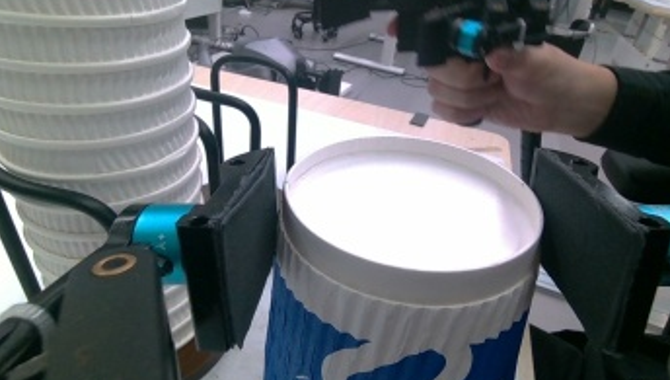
Query: Report the point-to-point distance between pixel x=166, y=174 and pixel x=659, y=26. In centimeters, please. No need to be exact. Don't use digits.
Result: three hundred one centimetres
Query: Give me the direct distance from pixel x=73, y=121 to pixel x=635, y=275. In centimeters, please. No need to be exact. Don't use digits.
Result: seventeen centimetres
Query: is pixel x=349, y=262 closer than 20 centimetres to the camera
Result: yep
Query: What is the distance between the camera and pixel x=166, y=174 in centimeters? No need to be exact. Don't use digits.
Result: nineteen centimetres
Query: Report the depth value at pixel x=635, y=275. In centimeters, please. No need to be exact. Don't use digits.
Result: six centimetres
Query: Next, the distance between pixel x=641, y=32 and pixel x=349, y=262. In centimeters, please. No need to be exact. Don't use digits.
Result: three hundred thirty-five centimetres
Query: Given pixel x=73, y=121 and pixel x=659, y=26, return the one farther from the camera.
Result: pixel x=659, y=26
Query: Need depth of pixel x=663, y=252 from the camera. In centimeters, please. No need to be exact. Don't use digits.
Result: six centimetres
